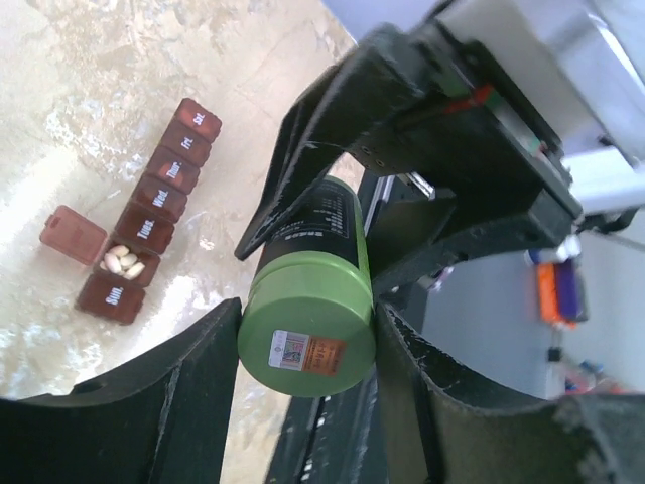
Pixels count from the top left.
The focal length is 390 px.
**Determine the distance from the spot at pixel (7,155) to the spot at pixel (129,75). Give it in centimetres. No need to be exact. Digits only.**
12

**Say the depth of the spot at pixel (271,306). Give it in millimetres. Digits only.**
128

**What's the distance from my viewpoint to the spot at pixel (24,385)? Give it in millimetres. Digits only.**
250

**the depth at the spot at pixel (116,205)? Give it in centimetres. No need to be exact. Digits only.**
31

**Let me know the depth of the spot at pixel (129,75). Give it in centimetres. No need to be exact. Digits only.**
34

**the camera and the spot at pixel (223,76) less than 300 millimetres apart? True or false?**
false

